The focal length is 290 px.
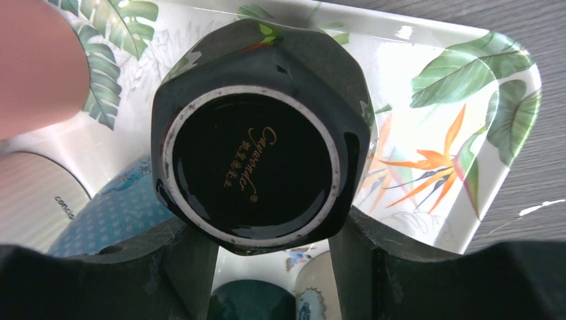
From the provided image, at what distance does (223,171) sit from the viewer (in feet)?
0.282

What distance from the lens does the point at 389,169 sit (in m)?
0.191

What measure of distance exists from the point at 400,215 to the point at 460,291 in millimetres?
171

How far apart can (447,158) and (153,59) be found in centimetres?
19.5

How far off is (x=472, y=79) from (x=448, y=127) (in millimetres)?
30

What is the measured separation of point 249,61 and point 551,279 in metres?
0.068

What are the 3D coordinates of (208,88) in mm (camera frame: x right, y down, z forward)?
(-18, -19, 74)

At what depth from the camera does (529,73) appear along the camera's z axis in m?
0.145

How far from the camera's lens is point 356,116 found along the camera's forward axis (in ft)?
0.256

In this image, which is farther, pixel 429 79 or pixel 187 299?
pixel 429 79

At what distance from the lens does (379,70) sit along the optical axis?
0.166m

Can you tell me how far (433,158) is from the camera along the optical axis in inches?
7.26

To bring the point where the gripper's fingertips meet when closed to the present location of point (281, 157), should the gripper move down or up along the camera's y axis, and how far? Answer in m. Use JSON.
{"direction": "up", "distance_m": 0.020}

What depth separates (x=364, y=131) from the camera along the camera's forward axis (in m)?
0.080

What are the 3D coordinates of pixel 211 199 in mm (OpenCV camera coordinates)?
(-21, 11, 89)

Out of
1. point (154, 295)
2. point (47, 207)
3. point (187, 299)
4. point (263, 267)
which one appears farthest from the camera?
point (263, 267)

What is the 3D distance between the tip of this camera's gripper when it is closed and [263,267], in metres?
0.112

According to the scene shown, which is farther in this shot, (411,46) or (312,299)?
(312,299)

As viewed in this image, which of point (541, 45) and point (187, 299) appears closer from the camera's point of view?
point (187, 299)

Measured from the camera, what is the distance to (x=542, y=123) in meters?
0.172

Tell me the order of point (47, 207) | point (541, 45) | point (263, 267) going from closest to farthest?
point (541, 45) < point (47, 207) < point (263, 267)

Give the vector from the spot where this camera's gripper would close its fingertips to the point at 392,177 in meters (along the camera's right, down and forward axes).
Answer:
(0.079, -0.009, 0.044)

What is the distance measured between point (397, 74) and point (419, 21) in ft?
0.098

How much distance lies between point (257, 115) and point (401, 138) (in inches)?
5.24

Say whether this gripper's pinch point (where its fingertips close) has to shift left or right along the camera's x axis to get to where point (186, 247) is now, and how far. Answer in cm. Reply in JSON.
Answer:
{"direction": "left", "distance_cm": 2.6}

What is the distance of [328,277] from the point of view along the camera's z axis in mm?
204

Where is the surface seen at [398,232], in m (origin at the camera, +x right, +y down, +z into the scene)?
(0.037, 0.022, 0.090)
